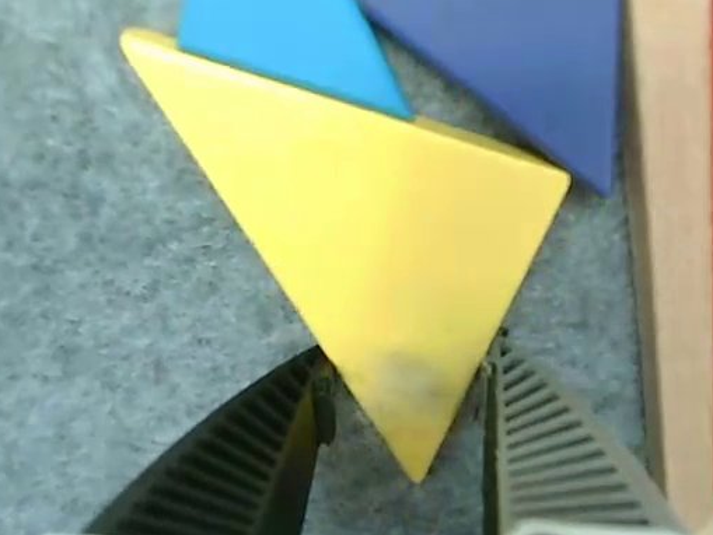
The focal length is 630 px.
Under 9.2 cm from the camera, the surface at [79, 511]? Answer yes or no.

No.

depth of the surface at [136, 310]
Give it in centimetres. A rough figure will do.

Along the camera's viewing axis, the surface at [136, 310] is 12 cm out.

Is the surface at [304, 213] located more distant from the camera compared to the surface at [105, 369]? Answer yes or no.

No.

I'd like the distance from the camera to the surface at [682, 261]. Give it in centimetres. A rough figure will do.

The distance from the camera to the surface at [682, 261] is 11 cm.

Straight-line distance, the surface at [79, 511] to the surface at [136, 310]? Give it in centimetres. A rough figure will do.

distance from the surface at [79, 511] to the surface at [136, 310] is roughly 6 cm

